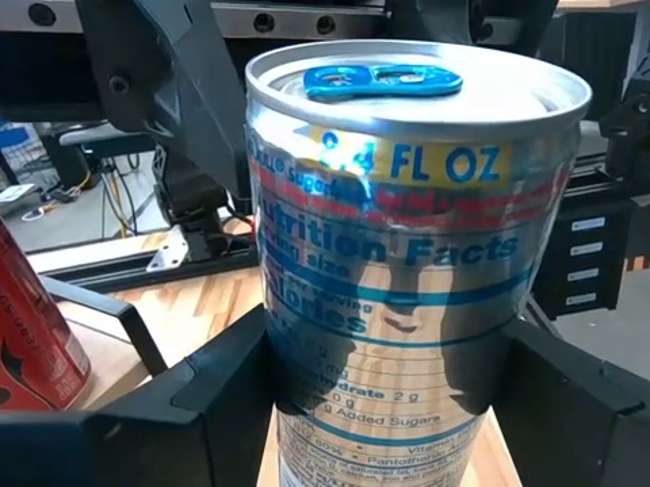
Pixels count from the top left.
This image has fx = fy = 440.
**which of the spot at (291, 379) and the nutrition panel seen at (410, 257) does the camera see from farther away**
spot at (291, 379)

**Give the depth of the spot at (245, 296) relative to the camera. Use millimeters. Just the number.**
553

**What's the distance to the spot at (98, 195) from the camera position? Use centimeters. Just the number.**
372.8

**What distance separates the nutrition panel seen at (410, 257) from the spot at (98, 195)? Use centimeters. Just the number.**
415.4

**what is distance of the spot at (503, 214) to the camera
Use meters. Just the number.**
0.060

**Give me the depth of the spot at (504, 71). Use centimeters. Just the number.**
7.7

